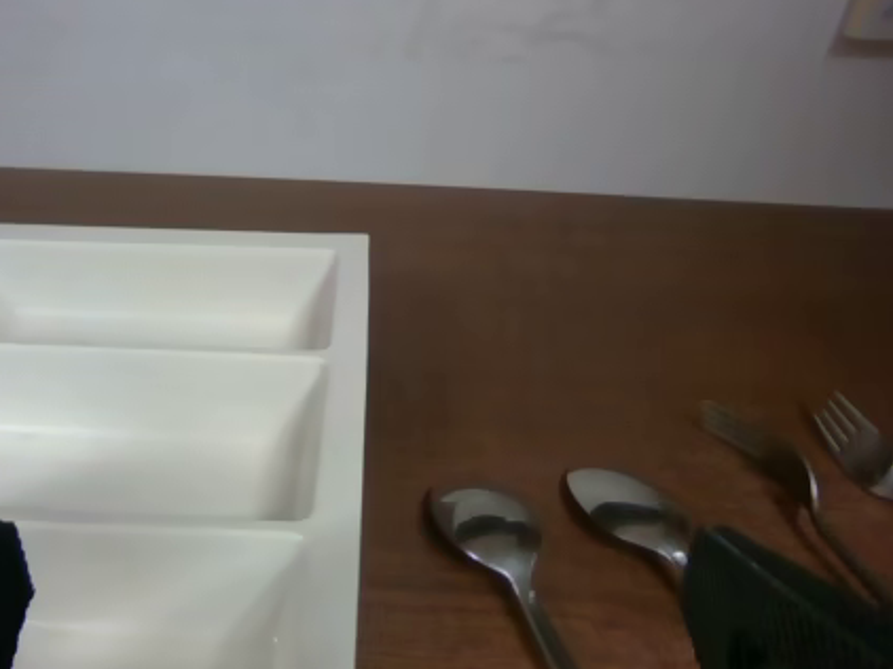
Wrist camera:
> In the picture, is moving to the tray @ (87, 382) from the centre a move away from or towards the left edge?
towards
> If the left half of the photo were blacked out, could you still see the part of the tray @ (87, 382)?
no
